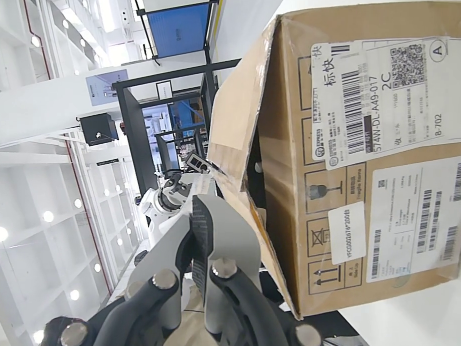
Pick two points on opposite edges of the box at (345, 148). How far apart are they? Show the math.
Actual size ~ 23.9 cm
Opposite edges: (345, 6), (345, 308)
Size in the image = 308 - 6 = 302 px
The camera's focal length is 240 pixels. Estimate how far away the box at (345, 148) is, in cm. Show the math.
Depth = focal length * actual size / size in the image = 240 * 23.9 / 302 = 19.0 cm
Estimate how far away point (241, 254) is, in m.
0.096
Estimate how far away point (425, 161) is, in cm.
18.0
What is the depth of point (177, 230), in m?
0.111
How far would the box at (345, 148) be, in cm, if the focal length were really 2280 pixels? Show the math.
Depth = focal length * actual size / size in the image = 2280 * 23.9 / 302 = 180.4 cm
